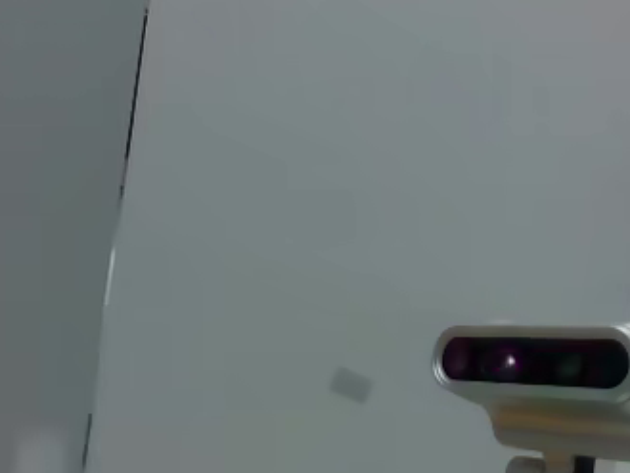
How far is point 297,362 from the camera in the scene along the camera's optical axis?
35.71 inches

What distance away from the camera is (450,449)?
89.3 cm

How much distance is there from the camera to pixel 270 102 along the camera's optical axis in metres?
0.938

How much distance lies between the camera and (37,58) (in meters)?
0.793

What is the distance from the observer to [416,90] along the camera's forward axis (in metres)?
0.933

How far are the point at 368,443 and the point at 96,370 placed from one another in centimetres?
22.1

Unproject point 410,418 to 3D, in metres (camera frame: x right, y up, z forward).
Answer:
(0.074, -0.140, 0.897)

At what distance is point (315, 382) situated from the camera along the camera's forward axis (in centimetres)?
90.4

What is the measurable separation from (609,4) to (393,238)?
9.43 inches

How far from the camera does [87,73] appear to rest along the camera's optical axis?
863 millimetres

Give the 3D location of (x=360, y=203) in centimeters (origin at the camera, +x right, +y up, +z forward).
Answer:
(3.6, 2.5, 92.2)

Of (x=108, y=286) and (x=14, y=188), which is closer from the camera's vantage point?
(x=14, y=188)

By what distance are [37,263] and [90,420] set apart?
0.160 metres

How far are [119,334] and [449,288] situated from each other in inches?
10.25

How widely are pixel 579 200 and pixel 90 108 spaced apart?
1.232ft

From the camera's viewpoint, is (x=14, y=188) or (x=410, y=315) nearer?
(x=14, y=188)

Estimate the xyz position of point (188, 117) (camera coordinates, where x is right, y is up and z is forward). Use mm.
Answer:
(-101, 95, 939)

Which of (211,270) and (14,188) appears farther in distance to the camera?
(211,270)

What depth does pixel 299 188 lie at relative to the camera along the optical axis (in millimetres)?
926

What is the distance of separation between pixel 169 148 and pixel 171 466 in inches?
10.00

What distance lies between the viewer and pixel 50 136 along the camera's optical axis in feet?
2.681
